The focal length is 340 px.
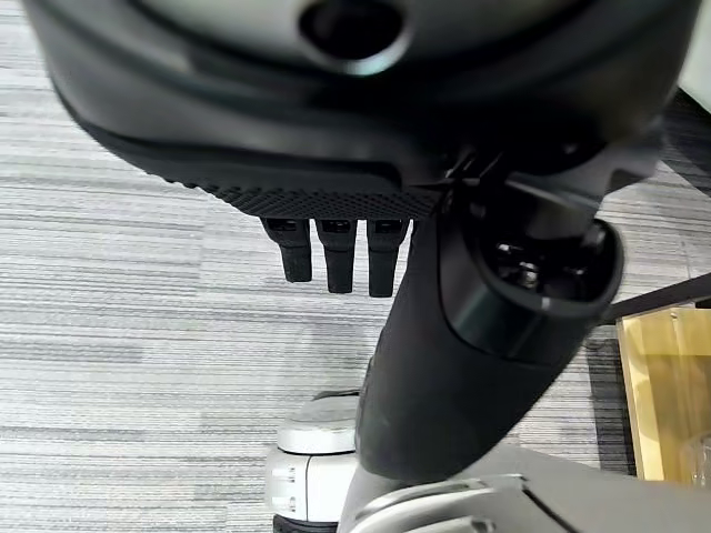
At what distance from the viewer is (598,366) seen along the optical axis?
557mm

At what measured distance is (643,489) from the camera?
0.298 ft

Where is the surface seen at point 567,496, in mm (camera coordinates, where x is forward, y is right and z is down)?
(87, 50, 56)

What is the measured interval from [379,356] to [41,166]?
66.4cm

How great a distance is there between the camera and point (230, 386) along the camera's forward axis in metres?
0.468

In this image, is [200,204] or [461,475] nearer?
[461,475]

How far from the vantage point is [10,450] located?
0.419m

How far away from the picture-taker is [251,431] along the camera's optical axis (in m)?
0.461

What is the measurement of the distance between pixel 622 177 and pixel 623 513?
7.8 centimetres

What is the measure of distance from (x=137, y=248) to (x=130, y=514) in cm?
35.2

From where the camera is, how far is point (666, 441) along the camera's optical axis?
43.8 cm

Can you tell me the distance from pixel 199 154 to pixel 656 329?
1.924ft

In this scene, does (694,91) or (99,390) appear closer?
(99,390)

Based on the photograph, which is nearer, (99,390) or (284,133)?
(284,133)

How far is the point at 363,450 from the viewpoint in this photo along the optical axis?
0.096 m

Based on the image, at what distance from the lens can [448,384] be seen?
6.2 cm

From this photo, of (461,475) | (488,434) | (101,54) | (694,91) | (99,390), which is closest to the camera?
(101,54)

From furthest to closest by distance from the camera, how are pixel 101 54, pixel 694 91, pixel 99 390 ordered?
1. pixel 694 91
2. pixel 99 390
3. pixel 101 54

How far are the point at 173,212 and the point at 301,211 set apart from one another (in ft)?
1.683

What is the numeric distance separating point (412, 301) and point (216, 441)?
49.4 centimetres

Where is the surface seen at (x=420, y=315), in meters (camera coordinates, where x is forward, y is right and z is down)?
(0.061, 0.009, 0.007)

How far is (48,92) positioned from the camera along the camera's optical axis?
51.0 centimetres

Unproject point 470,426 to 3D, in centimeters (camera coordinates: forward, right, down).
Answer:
(6.7, 2.0, 2.9)
